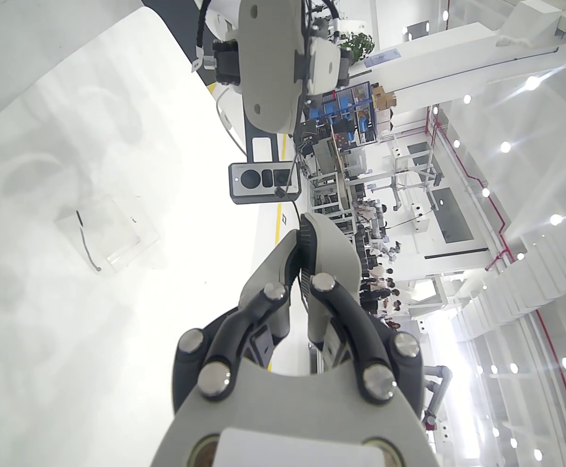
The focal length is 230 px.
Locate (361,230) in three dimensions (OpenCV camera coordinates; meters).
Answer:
(1.525, -0.074, 4.238)

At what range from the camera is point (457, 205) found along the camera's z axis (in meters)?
5.893

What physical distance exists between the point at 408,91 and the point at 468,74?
1.144 m

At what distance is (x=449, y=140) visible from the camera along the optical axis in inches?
238.38

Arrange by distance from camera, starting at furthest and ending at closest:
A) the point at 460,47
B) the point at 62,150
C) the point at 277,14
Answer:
1. the point at 460,47
2. the point at 62,150
3. the point at 277,14

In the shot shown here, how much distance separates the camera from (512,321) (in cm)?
444.3

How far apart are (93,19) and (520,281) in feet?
21.767

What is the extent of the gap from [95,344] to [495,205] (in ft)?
23.121

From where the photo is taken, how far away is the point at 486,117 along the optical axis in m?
4.560

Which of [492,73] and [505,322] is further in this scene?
[505,322]

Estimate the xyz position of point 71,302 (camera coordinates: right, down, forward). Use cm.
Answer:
(-27.4, 9.0, 27.6)

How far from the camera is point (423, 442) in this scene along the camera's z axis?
1.82 inches

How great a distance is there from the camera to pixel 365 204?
4.755 m

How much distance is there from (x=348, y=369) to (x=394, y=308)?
6682mm

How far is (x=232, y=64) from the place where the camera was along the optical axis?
11.8cm

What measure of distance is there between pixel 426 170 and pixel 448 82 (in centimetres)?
208.3

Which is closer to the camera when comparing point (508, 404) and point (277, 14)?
point (277, 14)

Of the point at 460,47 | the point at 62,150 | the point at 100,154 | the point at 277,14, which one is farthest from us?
the point at 460,47

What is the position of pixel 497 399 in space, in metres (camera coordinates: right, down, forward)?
(5.014, 3.908, 4.623)

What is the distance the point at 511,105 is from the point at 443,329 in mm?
5444

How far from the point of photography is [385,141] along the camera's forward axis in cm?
614.1

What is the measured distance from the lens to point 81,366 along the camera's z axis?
273 millimetres

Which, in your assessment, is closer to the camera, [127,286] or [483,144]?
[127,286]
